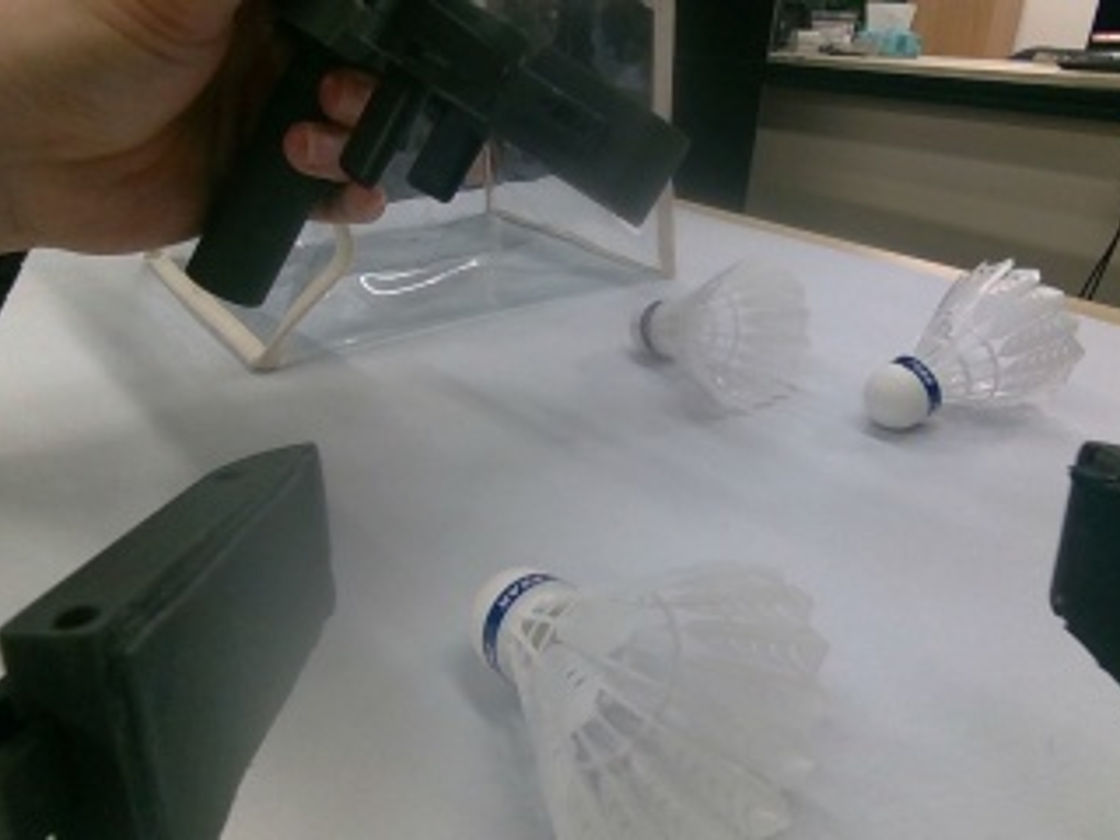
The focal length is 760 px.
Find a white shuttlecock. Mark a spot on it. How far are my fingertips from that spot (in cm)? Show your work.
Where the fingertips would meet: at (681, 476), depth ≈ 11.2 cm
White shuttlecock: at (995, 355), depth ≈ 29.0 cm
Forward = object depth − fingertip depth = 29.0 − 11.2 = 17.8 cm
Right of the fingertips ≈ 13.5 cm
Down from the fingertips ≈ -3.3 cm
Distance = √(forward² + right² + down²) = √(17.8² + 13.5² + (-3.3)²) = 22.6 cm
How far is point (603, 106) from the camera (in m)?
0.17
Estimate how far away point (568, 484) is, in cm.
26.1
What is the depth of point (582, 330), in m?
0.39
